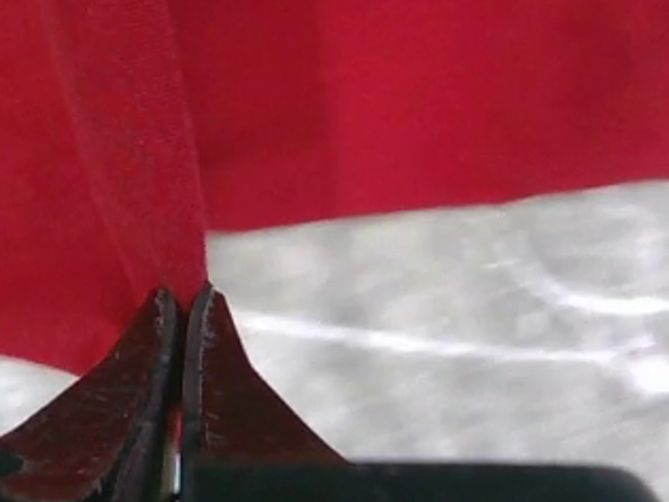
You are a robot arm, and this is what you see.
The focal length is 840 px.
In this image, the depth of pixel column 527, row 18 is roughly 255 millimeters.
The distance separating pixel column 527, row 18 and pixel column 251, row 335 is roughly 130 millimeters.
Measured in 3D, the distance from pixel column 663, row 403 to pixel column 593, row 92 is 120 millimeters.
The scene depth at pixel column 593, row 92 is 267 millimeters.
Measured in 3D, the distance from pixel column 345, row 124 to pixel column 319, row 311 is 63 millimeters.
For pixel column 608, row 266 versus pixel column 345, row 124, closer to the camera is pixel column 345, row 124.
The scene depth at pixel column 663, row 403 is 317 millimeters.
